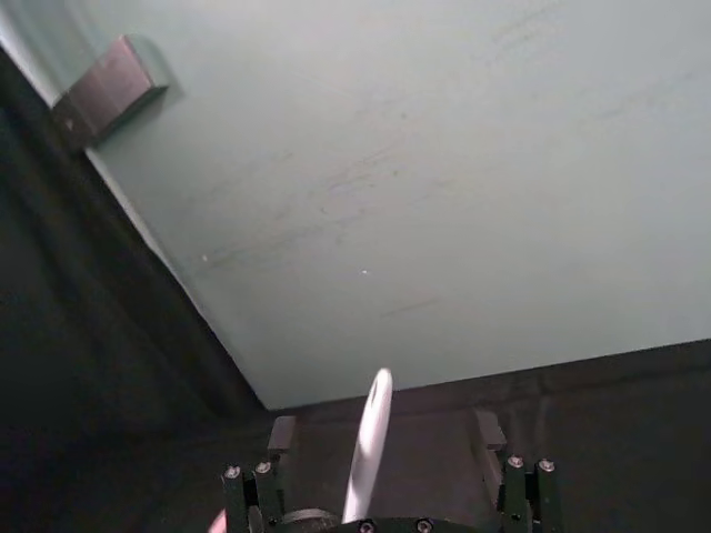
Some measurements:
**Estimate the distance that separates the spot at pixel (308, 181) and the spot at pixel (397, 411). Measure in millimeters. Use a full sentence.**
The straight-line distance between the spot at pixel (308, 181) and the spot at pixel (397, 411) is 440 millimeters.

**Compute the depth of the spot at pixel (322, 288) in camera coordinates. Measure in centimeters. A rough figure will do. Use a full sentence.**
The spot at pixel (322, 288) lies at roughly 83 centimeters from the camera.

